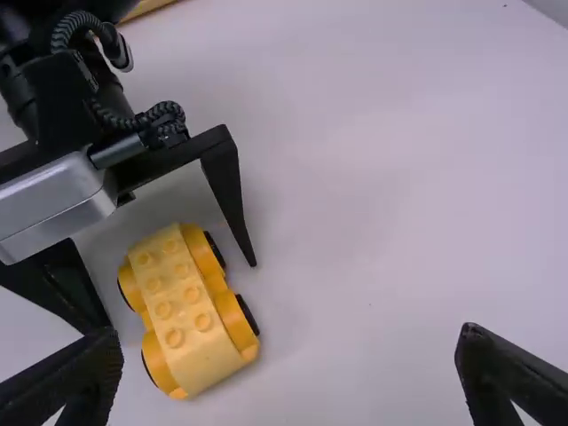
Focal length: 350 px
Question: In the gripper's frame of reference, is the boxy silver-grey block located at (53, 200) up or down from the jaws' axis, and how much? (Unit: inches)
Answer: 1.0 up

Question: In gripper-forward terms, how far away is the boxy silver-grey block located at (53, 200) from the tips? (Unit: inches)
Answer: 1.6

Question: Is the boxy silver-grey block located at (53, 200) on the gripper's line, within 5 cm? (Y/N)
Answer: N

